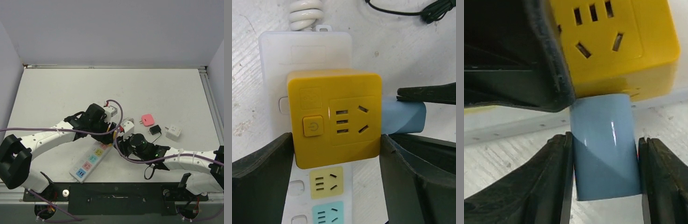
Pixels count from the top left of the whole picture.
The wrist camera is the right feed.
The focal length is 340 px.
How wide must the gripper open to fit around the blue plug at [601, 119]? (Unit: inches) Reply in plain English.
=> Width-wise, the blue plug at [601, 119] comes in at 1.0in.
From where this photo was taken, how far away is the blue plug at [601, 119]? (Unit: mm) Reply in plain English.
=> The camera sees the blue plug at [601, 119] at a depth of 136mm.
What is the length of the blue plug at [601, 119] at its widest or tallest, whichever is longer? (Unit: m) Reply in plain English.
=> At its longest, the blue plug at [601, 119] measures roughly 0.040m.
